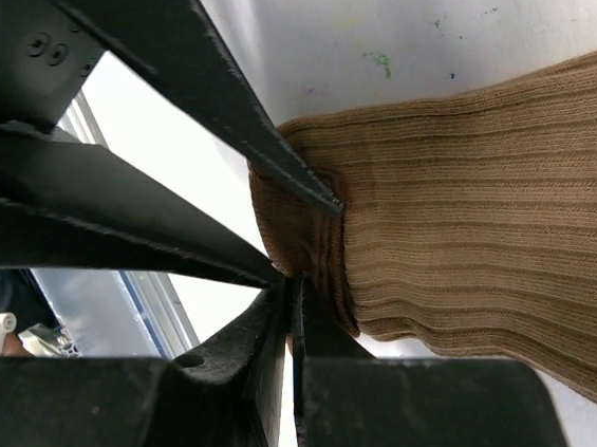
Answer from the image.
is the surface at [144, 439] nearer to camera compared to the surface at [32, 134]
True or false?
True.

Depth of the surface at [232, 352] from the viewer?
8.1 cm.

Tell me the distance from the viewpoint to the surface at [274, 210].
14.5 cm.

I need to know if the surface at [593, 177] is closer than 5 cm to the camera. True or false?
False.

